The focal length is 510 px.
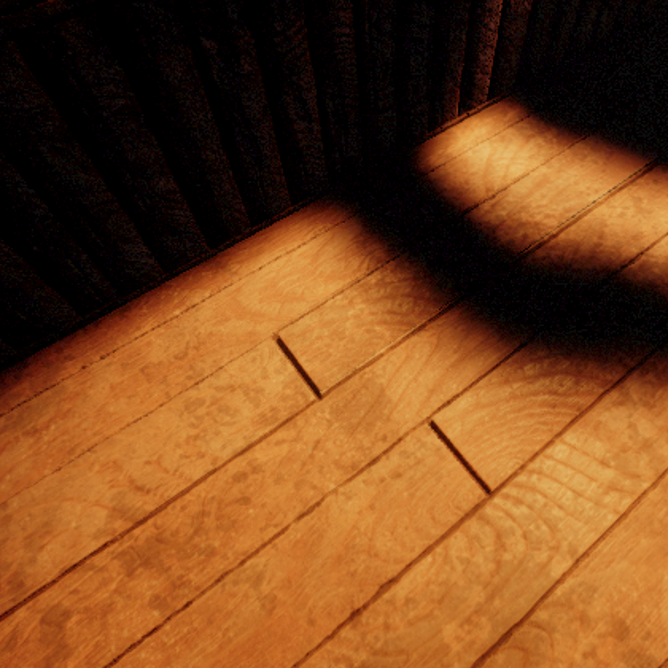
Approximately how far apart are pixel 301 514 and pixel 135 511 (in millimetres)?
414

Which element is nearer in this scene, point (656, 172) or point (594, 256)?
point (594, 256)

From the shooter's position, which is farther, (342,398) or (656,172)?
(656,172)

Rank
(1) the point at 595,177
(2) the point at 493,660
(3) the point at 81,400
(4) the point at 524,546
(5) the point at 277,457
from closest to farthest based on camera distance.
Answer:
(2) the point at 493,660, (4) the point at 524,546, (5) the point at 277,457, (3) the point at 81,400, (1) the point at 595,177

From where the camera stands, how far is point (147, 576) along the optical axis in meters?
1.28

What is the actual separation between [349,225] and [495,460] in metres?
0.92

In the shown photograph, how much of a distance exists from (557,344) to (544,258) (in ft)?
1.06

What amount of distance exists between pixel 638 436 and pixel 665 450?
73 mm

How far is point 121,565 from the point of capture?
1300 millimetres

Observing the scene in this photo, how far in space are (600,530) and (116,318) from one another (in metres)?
1.49

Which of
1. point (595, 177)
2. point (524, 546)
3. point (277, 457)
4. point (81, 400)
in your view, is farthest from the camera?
point (595, 177)

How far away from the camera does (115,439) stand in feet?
4.80

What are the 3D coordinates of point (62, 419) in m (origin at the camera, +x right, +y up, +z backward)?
(-0.73, -0.23, -1.51)

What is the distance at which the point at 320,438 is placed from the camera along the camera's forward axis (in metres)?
1.39

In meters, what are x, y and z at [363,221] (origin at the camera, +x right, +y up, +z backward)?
(0.11, 0.39, -1.76)

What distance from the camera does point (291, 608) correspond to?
1.20 m

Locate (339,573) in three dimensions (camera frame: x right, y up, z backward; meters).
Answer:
(0.02, -0.56, -1.23)

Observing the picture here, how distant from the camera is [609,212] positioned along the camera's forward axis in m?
1.67

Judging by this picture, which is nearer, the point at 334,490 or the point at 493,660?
the point at 493,660

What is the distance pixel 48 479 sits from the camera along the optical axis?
143 centimetres

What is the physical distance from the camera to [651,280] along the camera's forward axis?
1516mm

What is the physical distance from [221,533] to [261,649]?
270 mm

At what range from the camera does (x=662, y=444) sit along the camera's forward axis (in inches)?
49.9
